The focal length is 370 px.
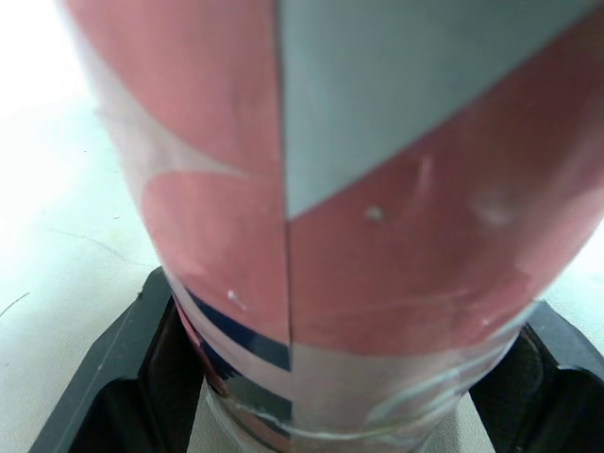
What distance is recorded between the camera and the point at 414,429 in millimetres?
68

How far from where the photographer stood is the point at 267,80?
0.140 ft

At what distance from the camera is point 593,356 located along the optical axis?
6.0 cm

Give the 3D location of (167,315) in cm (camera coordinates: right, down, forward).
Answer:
(-2.4, 1.6, 6.7)

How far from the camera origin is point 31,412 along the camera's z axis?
80mm

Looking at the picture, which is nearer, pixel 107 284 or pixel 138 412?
pixel 138 412

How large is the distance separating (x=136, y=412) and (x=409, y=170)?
0.191 feet

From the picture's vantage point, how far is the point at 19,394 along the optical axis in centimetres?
8.2

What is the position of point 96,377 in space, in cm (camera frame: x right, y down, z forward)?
(-3.3, 2.4, 5.9)

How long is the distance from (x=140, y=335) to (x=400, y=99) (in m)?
0.06

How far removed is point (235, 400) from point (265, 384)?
0.01 m

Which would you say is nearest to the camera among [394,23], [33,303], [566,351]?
[394,23]

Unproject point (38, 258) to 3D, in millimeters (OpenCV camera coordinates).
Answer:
(-77, 9, 108)

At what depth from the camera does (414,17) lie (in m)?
0.04

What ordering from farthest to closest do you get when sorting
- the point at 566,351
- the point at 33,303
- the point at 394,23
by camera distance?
the point at 33,303 → the point at 566,351 → the point at 394,23

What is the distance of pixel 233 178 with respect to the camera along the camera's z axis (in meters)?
0.05

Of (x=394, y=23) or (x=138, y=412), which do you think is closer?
(x=394, y=23)

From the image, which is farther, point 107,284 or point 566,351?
point 107,284

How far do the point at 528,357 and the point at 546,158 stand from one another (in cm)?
3.7

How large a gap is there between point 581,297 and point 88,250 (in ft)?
0.47

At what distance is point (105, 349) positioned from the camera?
0.203 feet

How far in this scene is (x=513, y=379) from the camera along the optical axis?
2.62 inches

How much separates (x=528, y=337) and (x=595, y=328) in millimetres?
50
